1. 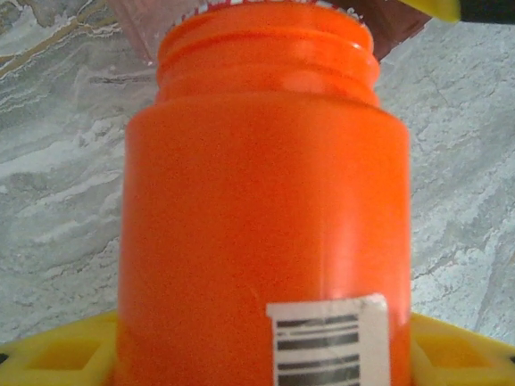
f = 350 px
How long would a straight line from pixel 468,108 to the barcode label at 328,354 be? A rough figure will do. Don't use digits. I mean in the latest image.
seven inches
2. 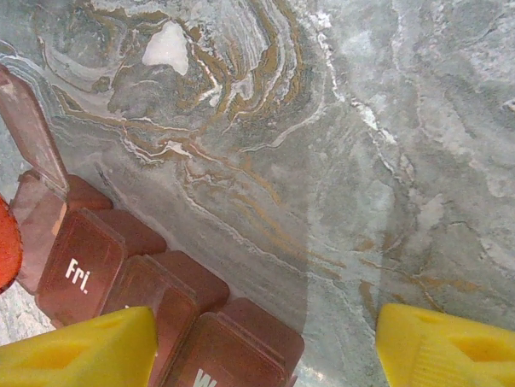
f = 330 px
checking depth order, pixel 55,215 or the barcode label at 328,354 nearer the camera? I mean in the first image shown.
the barcode label at 328,354
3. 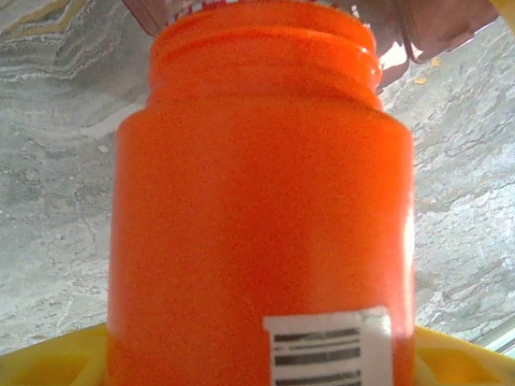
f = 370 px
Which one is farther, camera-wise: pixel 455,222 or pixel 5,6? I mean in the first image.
pixel 455,222
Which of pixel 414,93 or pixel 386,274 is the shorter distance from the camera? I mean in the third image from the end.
pixel 386,274
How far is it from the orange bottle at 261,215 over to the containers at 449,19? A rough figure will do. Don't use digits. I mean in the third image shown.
three inches
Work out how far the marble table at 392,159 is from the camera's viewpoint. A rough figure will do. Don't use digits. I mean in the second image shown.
four inches
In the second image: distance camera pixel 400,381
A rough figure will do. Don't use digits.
three inches
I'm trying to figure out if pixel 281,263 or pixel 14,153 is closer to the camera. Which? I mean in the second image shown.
pixel 281,263
